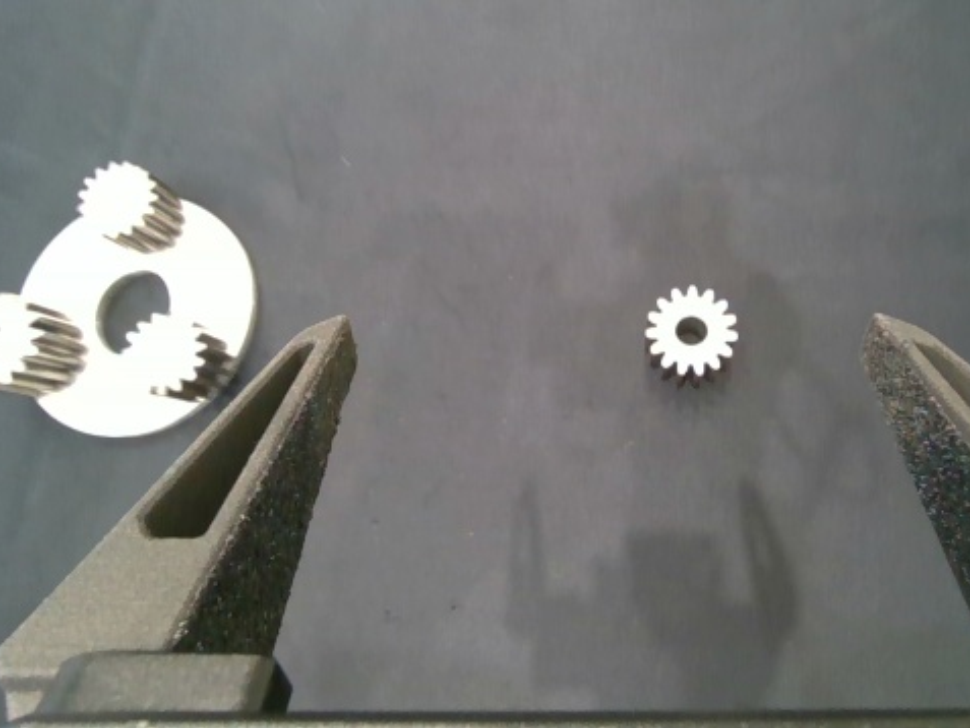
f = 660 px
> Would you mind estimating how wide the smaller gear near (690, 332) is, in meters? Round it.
Roughly 0.04 meters.
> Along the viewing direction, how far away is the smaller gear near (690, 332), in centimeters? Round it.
It's about 33 centimeters away.
